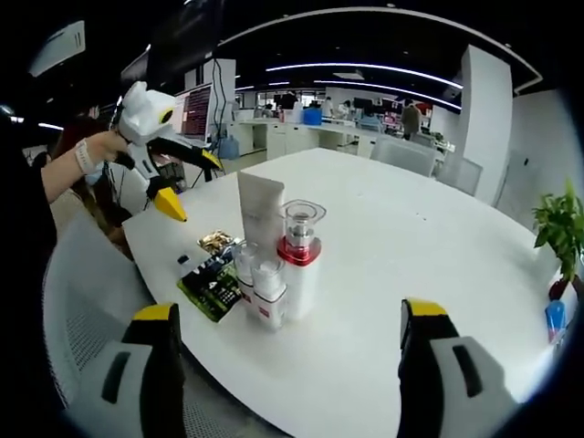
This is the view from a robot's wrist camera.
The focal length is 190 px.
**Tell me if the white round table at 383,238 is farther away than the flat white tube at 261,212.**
Yep.

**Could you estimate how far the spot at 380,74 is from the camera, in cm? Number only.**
373.0

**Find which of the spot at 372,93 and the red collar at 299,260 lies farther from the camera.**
spot at 372,93

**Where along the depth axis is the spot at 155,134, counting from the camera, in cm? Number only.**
20.6

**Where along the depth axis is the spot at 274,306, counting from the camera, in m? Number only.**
0.185

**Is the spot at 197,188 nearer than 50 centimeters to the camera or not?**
Nope.

